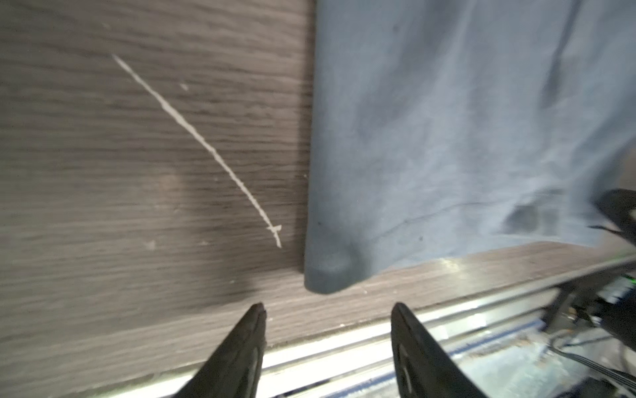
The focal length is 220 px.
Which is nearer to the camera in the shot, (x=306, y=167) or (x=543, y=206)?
(x=306, y=167)

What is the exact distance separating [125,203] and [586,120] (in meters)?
0.201

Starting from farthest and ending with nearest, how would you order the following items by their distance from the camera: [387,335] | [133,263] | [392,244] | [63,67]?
[387,335] → [392,244] → [133,263] → [63,67]

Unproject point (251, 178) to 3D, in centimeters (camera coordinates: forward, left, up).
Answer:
(8.2, 2.7, 0.5)

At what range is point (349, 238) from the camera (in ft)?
0.337

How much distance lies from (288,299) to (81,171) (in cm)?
9.1

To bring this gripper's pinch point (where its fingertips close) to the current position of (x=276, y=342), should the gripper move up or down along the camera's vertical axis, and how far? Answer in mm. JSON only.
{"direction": "down", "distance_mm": 26}

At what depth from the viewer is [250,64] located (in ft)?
0.223

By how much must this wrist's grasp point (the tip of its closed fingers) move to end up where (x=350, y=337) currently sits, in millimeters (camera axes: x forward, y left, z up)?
(47, -18, -36)

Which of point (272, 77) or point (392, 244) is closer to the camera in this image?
point (272, 77)

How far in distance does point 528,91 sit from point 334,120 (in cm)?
8.6

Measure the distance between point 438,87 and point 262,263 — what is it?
0.317 ft

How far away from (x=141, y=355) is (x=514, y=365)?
0.394 metres

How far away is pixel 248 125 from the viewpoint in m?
0.075

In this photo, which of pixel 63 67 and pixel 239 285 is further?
pixel 239 285

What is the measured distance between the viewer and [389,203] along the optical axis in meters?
0.098

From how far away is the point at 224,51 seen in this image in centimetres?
6.5

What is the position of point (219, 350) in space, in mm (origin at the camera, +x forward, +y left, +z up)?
(68, 32, -46)

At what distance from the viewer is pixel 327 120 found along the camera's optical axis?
79 millimetres

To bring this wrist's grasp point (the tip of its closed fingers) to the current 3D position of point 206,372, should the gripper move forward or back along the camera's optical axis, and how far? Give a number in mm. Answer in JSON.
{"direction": "back", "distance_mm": 34}

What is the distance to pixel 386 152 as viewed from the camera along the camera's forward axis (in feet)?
0.283

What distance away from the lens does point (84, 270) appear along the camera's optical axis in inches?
3.00

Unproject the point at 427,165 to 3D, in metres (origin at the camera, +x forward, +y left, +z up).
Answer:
(0.093, -0.043, 0.010)

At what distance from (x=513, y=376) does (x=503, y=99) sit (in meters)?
0.381

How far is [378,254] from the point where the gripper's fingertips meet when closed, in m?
0.040

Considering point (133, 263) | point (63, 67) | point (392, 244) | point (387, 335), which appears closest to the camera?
point (63, 67)

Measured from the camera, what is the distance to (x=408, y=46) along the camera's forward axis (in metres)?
0.074
